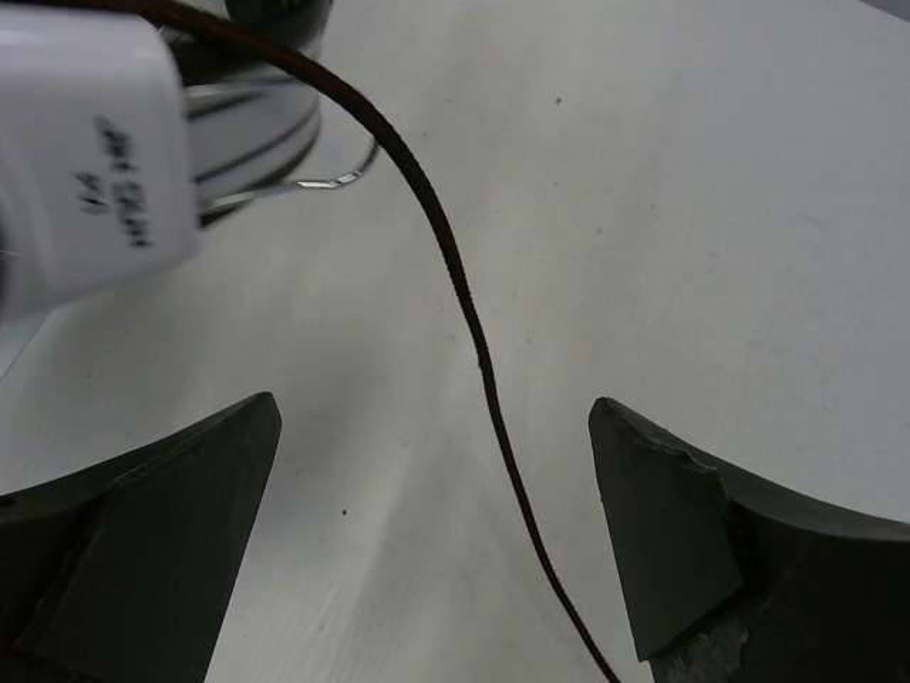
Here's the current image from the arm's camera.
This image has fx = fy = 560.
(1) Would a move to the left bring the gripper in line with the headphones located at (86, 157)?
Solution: yep
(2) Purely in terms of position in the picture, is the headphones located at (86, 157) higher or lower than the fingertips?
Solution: higher
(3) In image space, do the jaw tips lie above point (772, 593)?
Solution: yep
